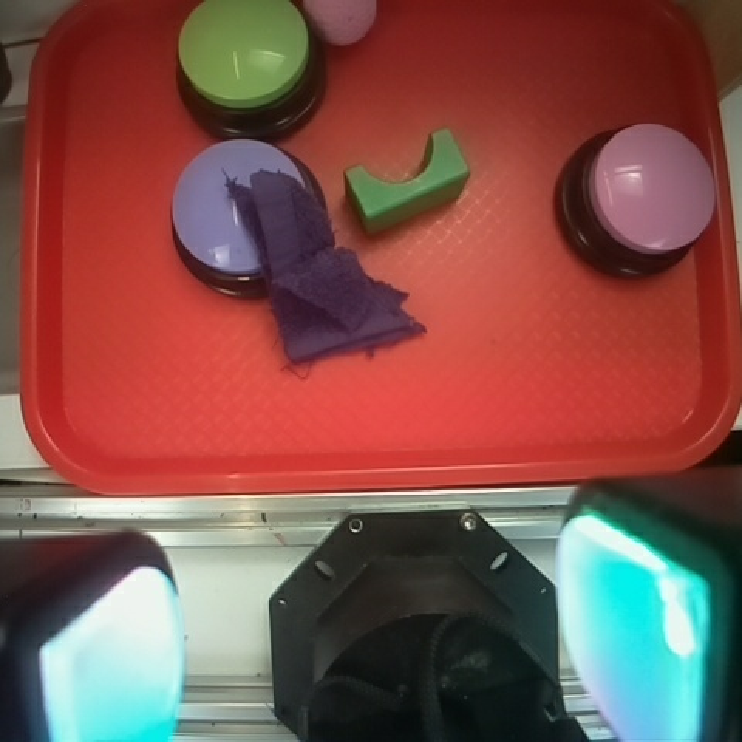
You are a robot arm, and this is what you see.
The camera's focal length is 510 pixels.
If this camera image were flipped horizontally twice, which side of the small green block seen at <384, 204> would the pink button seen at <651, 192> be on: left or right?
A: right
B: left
A: right
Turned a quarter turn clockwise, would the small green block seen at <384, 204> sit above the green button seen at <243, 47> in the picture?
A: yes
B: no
B: no
